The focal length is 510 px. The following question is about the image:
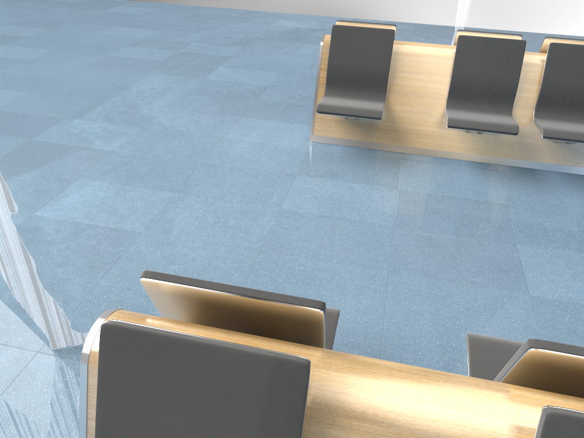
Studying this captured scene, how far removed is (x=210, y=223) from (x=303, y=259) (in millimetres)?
670

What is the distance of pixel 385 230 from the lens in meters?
3.15

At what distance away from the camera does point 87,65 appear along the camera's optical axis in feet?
19.3

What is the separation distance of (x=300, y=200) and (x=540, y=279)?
1531 mm

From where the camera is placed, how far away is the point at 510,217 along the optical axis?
3.33 m

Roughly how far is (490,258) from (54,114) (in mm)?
3880

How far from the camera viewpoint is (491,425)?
111 cm

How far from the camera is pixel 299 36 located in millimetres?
7486

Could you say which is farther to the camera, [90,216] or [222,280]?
[90,216]

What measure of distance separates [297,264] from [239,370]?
1726 millimetres

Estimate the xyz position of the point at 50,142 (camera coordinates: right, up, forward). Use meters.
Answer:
(-1.95, 0.61, 4.07)

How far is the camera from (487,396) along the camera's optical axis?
3.77 ft

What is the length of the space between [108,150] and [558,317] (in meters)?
3.31

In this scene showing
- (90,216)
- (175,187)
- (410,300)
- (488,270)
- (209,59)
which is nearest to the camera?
(410,300)

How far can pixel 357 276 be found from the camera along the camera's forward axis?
9.03 feet

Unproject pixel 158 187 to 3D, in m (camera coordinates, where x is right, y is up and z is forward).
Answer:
(-0.93, 0.22, 3.52)

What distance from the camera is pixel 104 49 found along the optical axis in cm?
649

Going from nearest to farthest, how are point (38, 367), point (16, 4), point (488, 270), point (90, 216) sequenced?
1. point (38, 367)
2. point (488, 270)
3. point (90, 216)
4. point (16, 4)

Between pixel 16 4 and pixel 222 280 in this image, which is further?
pixel 16 4

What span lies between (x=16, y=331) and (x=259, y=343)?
1616 mm

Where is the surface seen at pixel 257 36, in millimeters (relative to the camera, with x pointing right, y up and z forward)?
(-505, 2674, 7398)

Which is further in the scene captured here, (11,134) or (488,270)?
(11,134)

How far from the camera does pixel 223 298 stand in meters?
1.29
